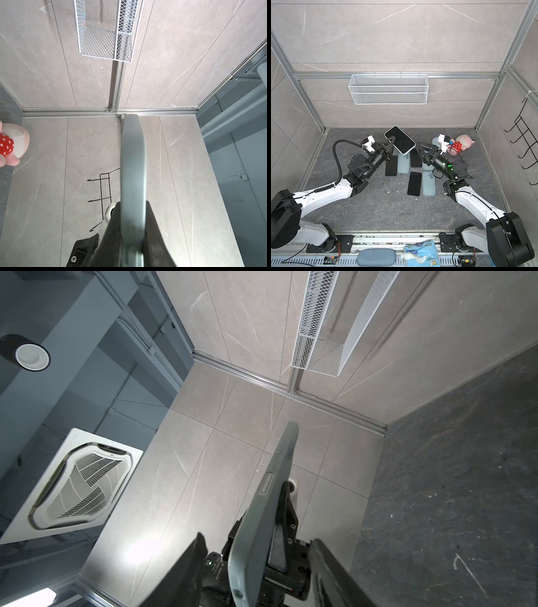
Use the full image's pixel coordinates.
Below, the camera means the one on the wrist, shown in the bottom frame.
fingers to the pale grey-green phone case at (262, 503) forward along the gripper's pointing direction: 0.03 m
